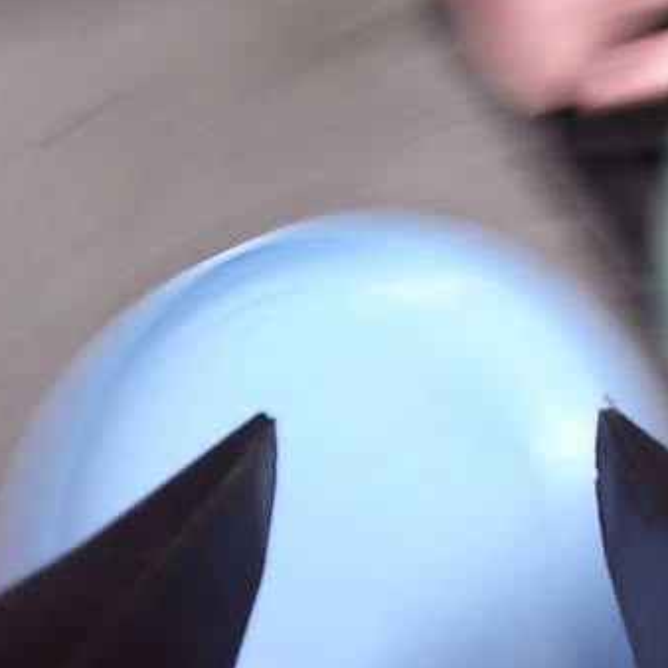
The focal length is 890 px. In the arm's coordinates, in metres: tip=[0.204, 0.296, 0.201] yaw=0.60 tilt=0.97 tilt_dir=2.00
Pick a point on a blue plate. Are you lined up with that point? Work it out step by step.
Blue plate: pixel (419, 410)
Where the gripper would land if lowered straight down: (294, 636)
Gap right in the image ≈ 0.035 m
Gap up in the image ≈ 0.071 m
Image right, in the arm's axes = (cos(yaw), sin(yaw)) = (cos(0.60), sin(0.60)) = (0.825, 0.565)
Image up, in the arm's axes = (-sin(yaw), cos(yaw)) = (-0.565, 0.825)
Move = gap right × image right + gap up × image up = 0.035 × (0.825, 0.565) + 0.071 × (-0.565, 0.825) = (-0.011, 0.078) m
Target = tip + move = (0.204, 0.296) + (-0.011, 0.078) = (0.193, 0.374) m
Distance to move = √((-0.011)² + 0.078²) = 0.079 m
Lined up (within 0.02 m)? 0.079 ≥ 0.02, so no
